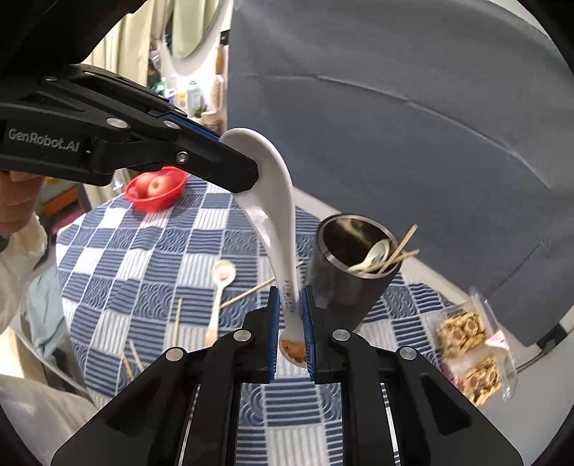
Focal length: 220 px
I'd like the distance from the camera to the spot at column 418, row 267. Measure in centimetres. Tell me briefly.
Roughly 43.4 cm.
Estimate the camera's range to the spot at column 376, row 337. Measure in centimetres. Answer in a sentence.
It's roughly 30.9 cm from the lens.
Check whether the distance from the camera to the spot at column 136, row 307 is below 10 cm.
No
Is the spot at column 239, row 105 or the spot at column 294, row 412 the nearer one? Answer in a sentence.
It looks like the spot at column 294, row 412 is nearer.
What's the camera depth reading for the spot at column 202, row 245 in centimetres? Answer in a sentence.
I'd say 42.4 cm.
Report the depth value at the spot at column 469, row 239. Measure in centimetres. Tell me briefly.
32.3 cm from the camera.
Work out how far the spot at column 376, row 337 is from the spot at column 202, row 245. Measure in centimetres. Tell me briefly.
About 36.5 cm.
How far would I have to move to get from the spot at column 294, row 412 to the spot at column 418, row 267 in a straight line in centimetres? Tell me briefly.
About 39.3 cm, straight-line.
